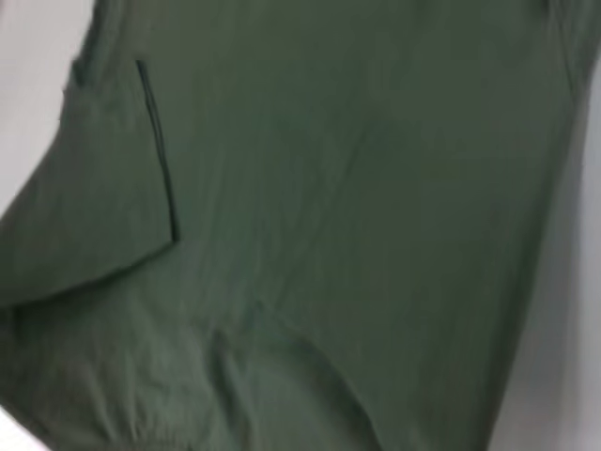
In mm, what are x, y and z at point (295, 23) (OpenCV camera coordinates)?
(-7, -131, 368)

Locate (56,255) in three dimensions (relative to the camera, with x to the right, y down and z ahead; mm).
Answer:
(-213, 24, 492)

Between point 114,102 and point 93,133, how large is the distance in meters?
0.04

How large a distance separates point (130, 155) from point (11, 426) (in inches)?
11.03

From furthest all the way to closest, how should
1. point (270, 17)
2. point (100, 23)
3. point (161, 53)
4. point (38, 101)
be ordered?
1. point (38, 101)
2. point (100, 23)
3. point (161, 53)
4. point (270, 17)

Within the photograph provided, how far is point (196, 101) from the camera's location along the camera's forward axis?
0.43m

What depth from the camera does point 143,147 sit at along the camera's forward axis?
473 millimetres

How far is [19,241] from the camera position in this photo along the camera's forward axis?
1.647 ft

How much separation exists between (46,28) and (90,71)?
0.568ft

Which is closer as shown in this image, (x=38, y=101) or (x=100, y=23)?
(x=100, y=23)

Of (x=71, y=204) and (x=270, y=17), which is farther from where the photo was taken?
(x=71, y=204)

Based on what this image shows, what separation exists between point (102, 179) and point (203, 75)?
14.2 cm

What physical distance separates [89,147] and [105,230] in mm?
87

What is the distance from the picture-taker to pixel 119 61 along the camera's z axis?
50.8 cm

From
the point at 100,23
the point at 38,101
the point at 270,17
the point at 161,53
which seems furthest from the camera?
the point at 38,101

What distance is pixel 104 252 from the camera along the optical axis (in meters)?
0.47

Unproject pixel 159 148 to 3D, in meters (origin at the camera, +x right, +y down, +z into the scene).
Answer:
(-0.118, -0.063, 0.460)

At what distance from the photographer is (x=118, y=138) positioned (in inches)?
19.48

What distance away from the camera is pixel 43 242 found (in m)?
0.50

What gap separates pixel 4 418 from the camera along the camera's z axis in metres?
0.55

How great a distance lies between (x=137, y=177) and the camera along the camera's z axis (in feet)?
1.55

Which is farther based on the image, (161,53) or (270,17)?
(161,53)

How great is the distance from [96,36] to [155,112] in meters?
0.14
